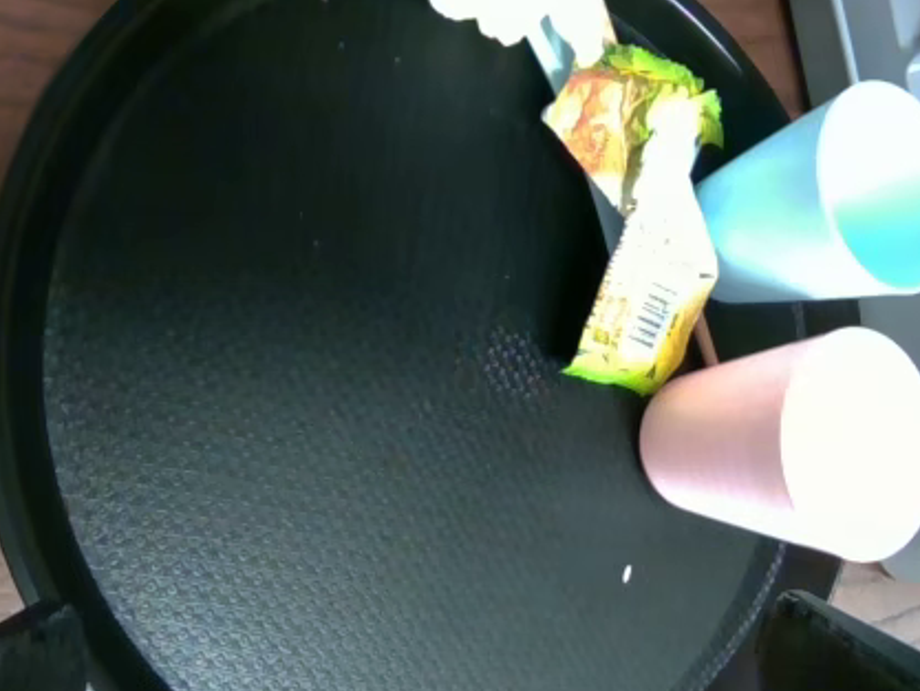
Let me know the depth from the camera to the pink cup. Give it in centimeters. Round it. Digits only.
22
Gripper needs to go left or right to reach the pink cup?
right
